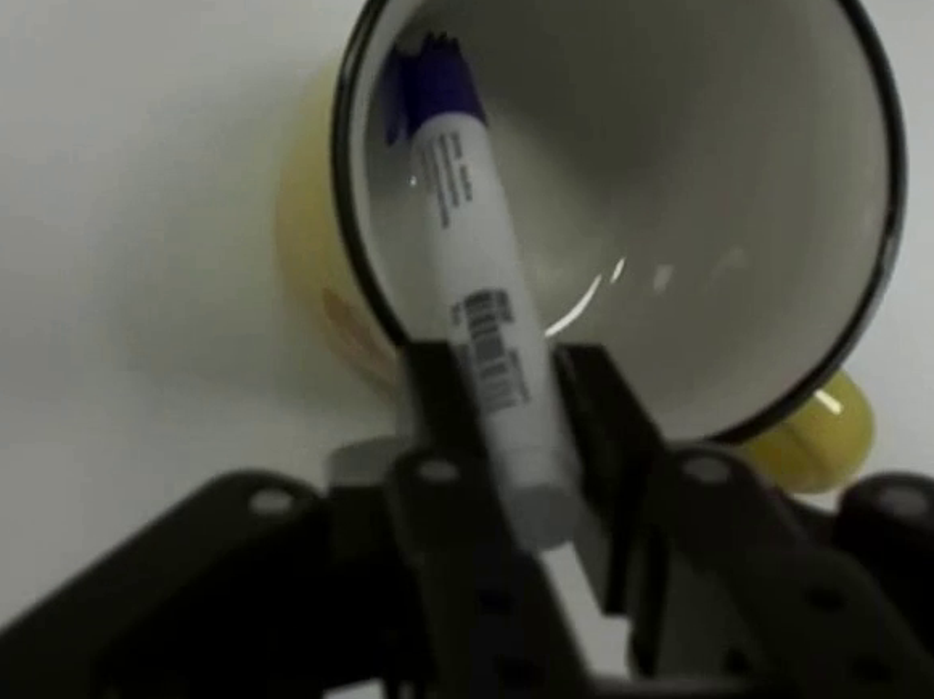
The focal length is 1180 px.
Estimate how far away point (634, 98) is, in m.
0.236
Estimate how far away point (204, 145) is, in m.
0.255
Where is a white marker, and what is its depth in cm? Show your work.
Pixel: (481, 286)
Edge pixels: (444, 305), (524, 282)
Span in pixels = sqrt((524 - 444)**2 + (305 - 282)**2) = 83 px
True span ~ 1.2 cm
Distance from the camera = focal length * true span / span in pixels = 1180 * 1.2 / 83 = 17.1 cm
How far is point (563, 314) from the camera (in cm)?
25.7
